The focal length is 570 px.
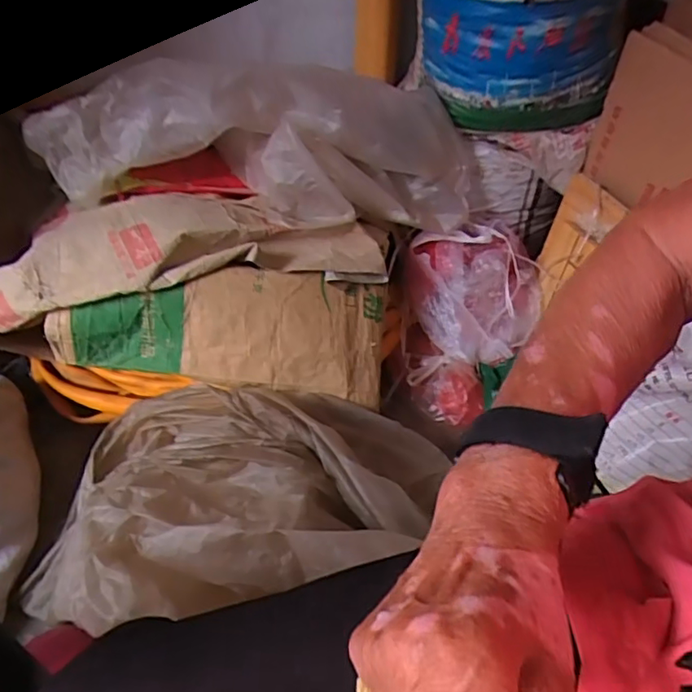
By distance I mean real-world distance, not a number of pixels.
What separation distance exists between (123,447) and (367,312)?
44.4cm

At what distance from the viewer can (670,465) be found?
0.660m

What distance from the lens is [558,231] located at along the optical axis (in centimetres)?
99.1

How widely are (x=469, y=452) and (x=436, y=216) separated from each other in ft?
2.542

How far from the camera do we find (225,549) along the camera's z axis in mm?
621

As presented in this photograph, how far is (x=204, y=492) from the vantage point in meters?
0.732

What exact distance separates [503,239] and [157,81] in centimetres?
63.6

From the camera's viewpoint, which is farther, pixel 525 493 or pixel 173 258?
pixel 173 258

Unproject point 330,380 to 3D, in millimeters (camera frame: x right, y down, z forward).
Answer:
(-25, 55, 896)

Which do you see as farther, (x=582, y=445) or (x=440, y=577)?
(x=582, y=445)

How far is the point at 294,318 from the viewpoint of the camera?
0.876 metres

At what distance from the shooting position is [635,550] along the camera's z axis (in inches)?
12.26

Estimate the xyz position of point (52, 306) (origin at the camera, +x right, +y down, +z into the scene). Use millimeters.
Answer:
(-430, -58, 832)

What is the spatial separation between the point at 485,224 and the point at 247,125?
450 millimetres

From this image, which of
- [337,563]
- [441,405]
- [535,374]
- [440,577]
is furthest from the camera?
[441,405]

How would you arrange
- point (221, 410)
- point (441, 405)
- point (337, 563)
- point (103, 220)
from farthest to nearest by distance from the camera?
point (441, 405), point (103, 220), point (221, 410), point (337, 563)

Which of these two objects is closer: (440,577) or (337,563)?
(440,577)

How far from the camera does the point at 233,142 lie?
950 mm

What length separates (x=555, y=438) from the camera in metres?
0.249

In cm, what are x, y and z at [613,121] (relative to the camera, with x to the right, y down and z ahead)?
(42.5, -35.6, 90.2)

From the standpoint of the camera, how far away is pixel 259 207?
37.61 inches

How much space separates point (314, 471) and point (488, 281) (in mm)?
480

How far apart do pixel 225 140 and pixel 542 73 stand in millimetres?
518
